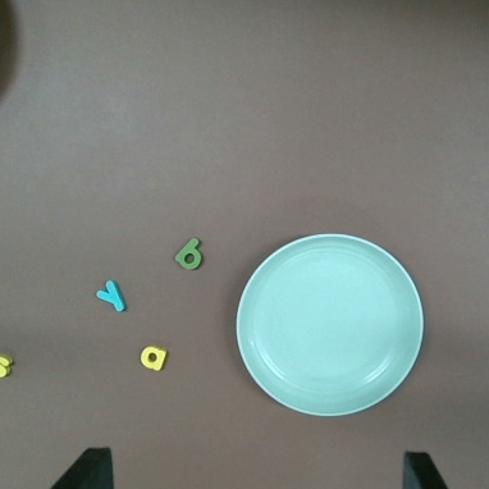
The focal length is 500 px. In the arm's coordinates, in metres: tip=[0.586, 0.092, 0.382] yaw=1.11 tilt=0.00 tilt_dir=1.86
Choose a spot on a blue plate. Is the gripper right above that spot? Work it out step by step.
Blue plate: pixel (330, 311)
Going straight down, the gripper lands at: (281, 296)
Gap right in the image: about 0.054 m
Gap up in the image: about -0.018 m
Image right, in the arm's axes = (cos(yaw), sin(yaw)) = (cos(1.11), sin(1.11)) = (0.445, 0.896)
Image up, in the arm's axes = (-sin(yaw), cos(yaw)) = (-0.896, 0.445)
Move = gap right * image right + gap up * image up = 0.054 * (0.445, 0.896) + (-0.018) * (-0.896, 0.445) = (0.040, 0.040) m
New position = tip + move = (0.586, 0.092) + (0.040, 0.040) = (0.626, 0.132) m
Length of the move = sqrt(0.040^2 + 0.040^2) = 0.057 m
Lined up (within 0.02 m)? 0.057 >= 0.02, so no
